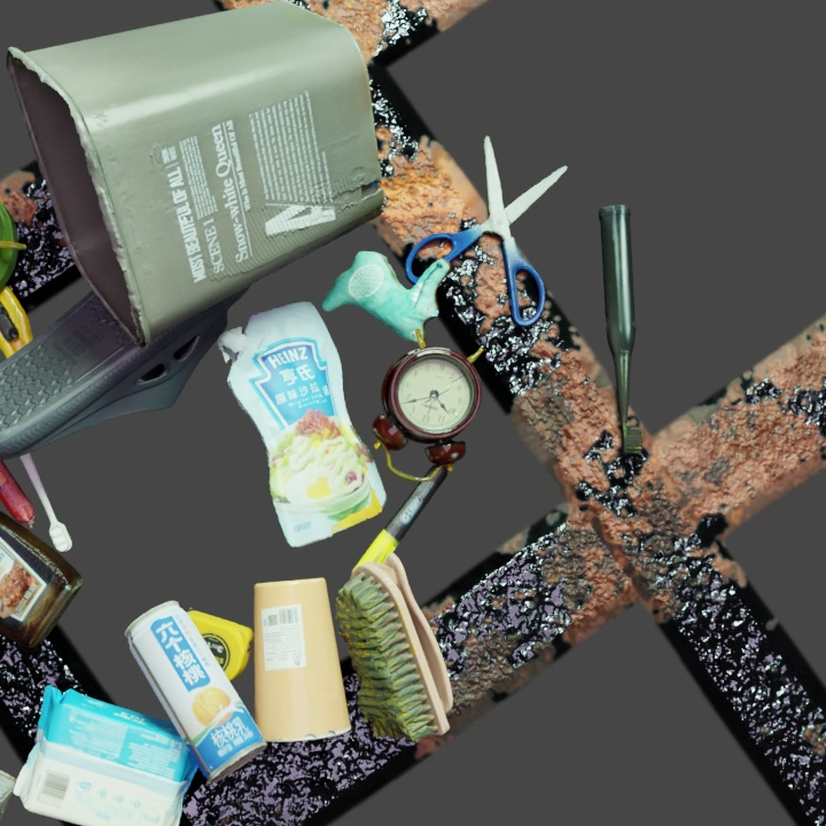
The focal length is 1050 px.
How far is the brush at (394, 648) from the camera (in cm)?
85.4
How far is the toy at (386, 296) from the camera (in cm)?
88.8
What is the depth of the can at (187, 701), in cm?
81.9
